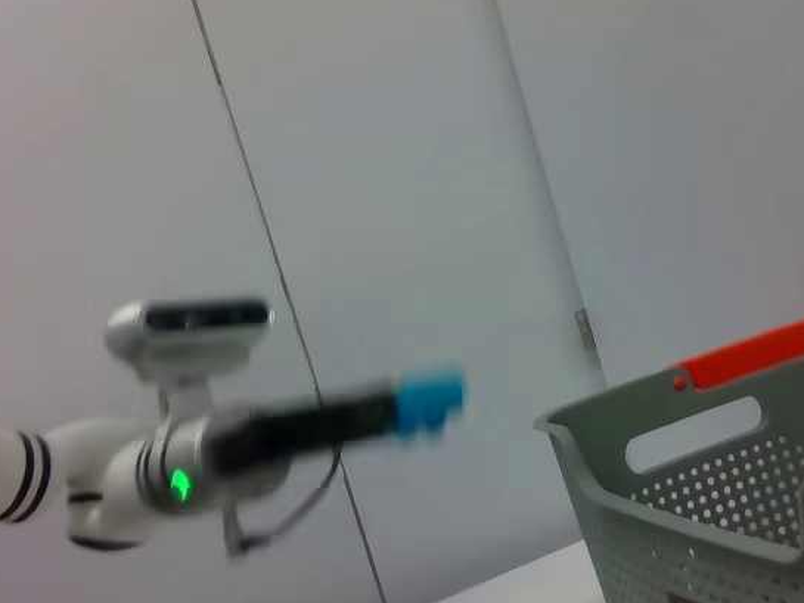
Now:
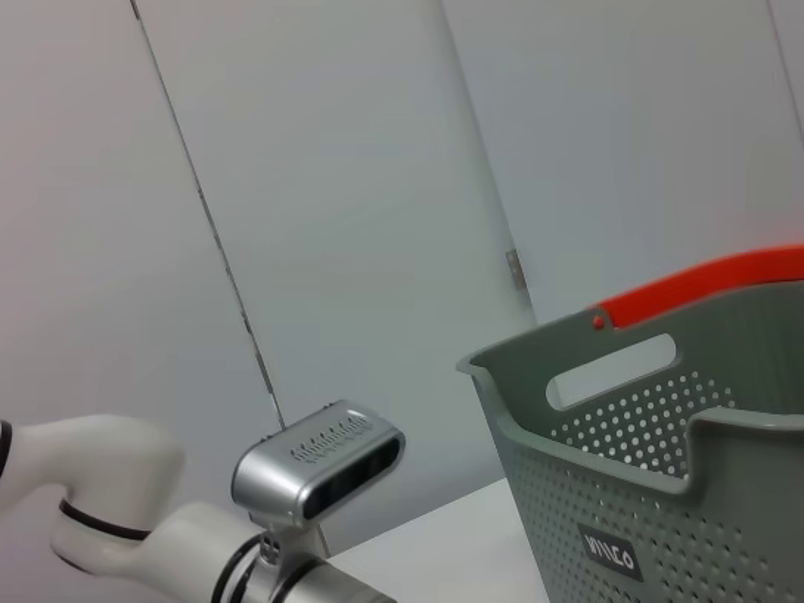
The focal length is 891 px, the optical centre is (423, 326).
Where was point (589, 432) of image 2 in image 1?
[670, 497]
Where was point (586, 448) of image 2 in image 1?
[669, 514]
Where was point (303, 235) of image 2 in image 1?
[372, 292]
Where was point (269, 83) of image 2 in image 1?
[342, 144]
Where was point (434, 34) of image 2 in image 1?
[505, 96]
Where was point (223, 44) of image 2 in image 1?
[299, 107]
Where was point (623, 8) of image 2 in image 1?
[701, 67]
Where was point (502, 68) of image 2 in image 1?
[574, 128]
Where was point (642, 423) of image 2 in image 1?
[726, 490]
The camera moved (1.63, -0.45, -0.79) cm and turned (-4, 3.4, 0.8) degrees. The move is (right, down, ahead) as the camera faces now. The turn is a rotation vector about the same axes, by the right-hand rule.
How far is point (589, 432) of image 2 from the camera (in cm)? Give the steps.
Same point in image 1: (670, 497)
Lens distortion: small
With the camera's turn undone = (670, 497) rotated by (4, -3.4, -0.8) degrees = (613, 428)
Shift in x = 613 - 589 = 24 px
Pixels from centre = 613 - 423 = 190 px
Depth = (focal length * move right - pixels from centre * move ahead) / shift = (891 * 1.63 - 190 * (-0.79)) / 24 = (1452.33 - (-150.1)) / 24 = 1602.43 / 24 = 66.8 cm
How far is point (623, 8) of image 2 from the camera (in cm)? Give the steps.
Same point in image 1: (701, 67)
Lens distortion: small
With the camera's turn undone = (701, 67) rotated by (4, -3.4, -0.8) degrees = (646, -1)
Shift in x = 646 - 623 = 23 px
Pixels from centre = 646 - 423 = 223 px
Depth = (focal length * move right - pixels from centre * move ahead) / shift = (891 * 1.63 - 223 * (-0.79)) / 23 = (1452.33 - (-176.17)) / 23 = 1628.5 / 23 = 70.8 cm
